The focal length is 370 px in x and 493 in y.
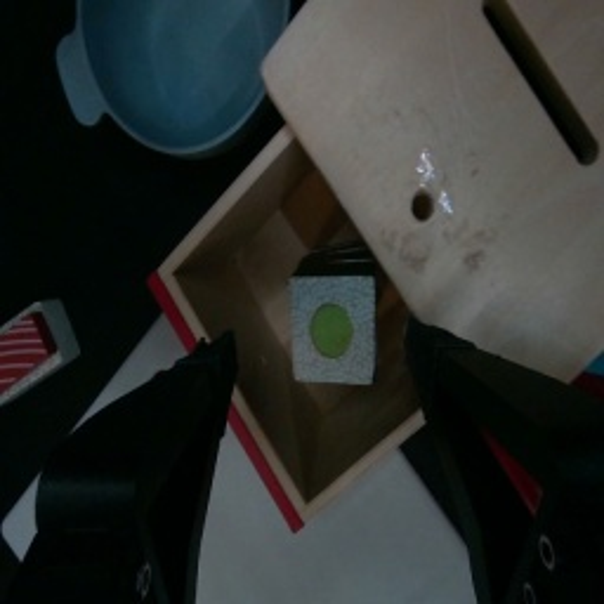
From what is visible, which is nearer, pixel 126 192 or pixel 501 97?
pixel 501 97

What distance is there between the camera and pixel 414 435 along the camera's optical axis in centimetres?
26.1

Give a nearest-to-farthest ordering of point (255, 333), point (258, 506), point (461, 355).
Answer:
point (461, 355)
point (255, 333)
point (258, 506)

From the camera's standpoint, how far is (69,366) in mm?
285

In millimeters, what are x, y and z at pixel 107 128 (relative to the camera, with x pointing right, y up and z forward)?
(-144, 95, 267)

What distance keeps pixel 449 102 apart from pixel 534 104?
29 mm

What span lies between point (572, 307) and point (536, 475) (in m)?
0.078

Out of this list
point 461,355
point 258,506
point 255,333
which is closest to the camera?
point 461,355

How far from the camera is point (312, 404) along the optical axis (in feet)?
0.809

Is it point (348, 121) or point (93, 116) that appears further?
point (93, 116)

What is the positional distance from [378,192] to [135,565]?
11.3 cm

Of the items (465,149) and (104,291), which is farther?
(104,291)

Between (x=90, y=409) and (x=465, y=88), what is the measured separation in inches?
11.73

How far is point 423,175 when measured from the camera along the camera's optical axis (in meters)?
0.135

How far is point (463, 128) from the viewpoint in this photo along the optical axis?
0.132 metres

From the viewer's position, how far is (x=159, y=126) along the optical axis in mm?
250

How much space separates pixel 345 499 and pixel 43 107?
311 millimetres

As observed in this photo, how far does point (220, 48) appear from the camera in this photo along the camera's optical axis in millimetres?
253

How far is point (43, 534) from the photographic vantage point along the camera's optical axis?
69mm

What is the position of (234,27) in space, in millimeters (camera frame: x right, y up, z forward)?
(-48, 142, 251)

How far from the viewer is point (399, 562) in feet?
0.881

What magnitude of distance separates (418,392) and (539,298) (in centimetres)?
5.1

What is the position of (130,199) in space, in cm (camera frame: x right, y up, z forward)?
(-12.7, 5.7, 26.9)
